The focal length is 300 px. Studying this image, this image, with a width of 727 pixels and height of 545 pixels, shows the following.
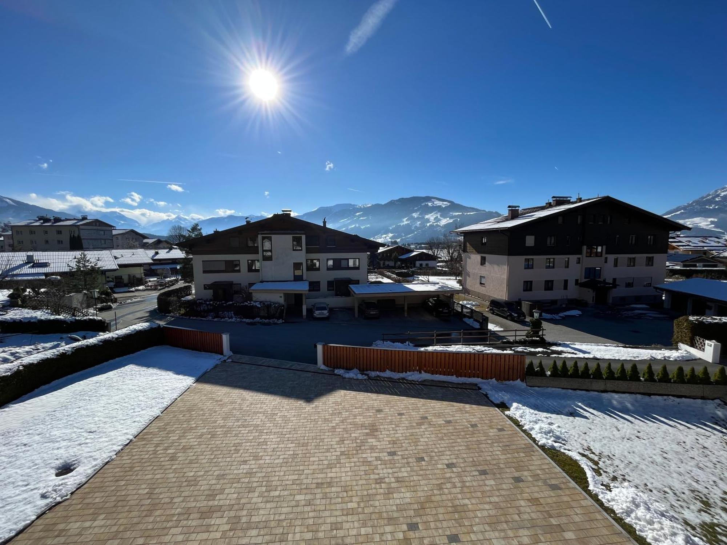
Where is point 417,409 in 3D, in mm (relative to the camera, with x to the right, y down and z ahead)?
(1992, 5049, 11008)

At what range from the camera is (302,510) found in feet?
21.6

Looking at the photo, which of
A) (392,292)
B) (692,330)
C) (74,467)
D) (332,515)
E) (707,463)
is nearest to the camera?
(332,515)

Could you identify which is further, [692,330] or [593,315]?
[593,315]

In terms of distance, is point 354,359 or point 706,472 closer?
point 706,472

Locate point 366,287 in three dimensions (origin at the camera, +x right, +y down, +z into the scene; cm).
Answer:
(26, 142, 2870)

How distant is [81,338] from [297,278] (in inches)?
680

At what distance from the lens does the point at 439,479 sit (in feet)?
24.8

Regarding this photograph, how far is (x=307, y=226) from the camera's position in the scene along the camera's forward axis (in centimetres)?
3133

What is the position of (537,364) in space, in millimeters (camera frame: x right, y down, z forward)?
(8221, 4338, 14102)

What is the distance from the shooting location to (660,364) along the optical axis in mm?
14812

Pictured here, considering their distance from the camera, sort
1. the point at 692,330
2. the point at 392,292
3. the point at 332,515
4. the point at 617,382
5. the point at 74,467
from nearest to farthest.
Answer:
1. the point at 332,515
2. the point at 74,467
3. the point at 617,382
4. the point at 692,330
5. the point at 392,292

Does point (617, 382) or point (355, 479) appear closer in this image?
point (355, 479)

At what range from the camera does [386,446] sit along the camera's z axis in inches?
349

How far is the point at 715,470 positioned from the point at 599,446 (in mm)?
3166

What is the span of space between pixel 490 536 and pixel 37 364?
652 inches

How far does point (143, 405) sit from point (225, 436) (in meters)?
4.09

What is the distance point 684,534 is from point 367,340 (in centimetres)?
1541

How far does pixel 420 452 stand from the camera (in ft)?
28.1

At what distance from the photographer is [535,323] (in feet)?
60.8

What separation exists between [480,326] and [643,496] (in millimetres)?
15452

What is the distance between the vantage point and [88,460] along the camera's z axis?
26.2ft

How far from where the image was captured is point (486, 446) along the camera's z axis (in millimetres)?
8938
